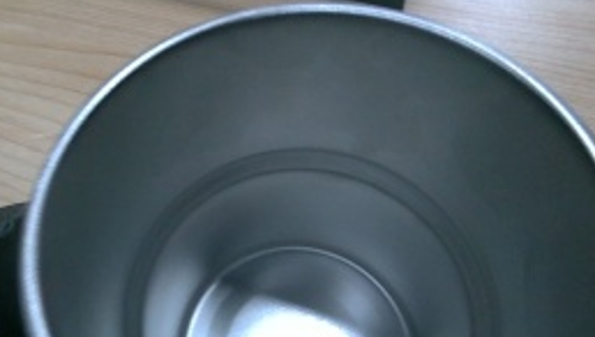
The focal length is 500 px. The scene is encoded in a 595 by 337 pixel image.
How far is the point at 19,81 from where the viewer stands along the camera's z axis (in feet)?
0.631

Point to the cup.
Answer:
[335, 248]

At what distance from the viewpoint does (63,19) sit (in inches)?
8.35

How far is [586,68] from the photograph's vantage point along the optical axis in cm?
19.6

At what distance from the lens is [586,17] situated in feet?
0.692

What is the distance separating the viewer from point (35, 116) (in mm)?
183
